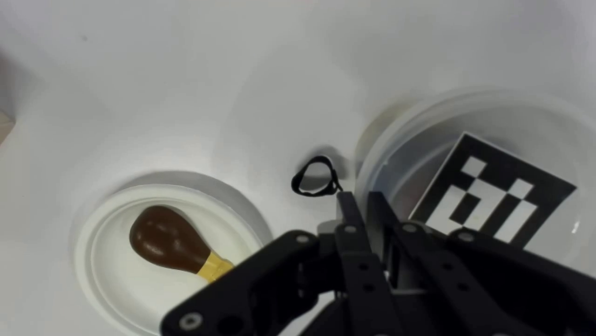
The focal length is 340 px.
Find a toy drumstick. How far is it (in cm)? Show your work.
Position in the image: (169, 240)
Opposite edges: (163, 267), (196, 229)
Size in the image = sqrt((196 - 163)^2 + (267 - 229)^2) = 50 px
Real size ≈ 3.7 cm
Distance = focal length * real size / size in the image = 340 * 3.7 / 50 = 25.2 cm
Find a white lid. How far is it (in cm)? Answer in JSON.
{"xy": [133, 289], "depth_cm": 28.4}
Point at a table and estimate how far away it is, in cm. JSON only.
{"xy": [186, 93], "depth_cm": 23.0}
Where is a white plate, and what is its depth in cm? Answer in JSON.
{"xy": [84, 251], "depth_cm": 26.0}
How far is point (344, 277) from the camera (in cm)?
9.3
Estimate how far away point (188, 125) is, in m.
0.237
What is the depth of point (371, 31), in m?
0.212
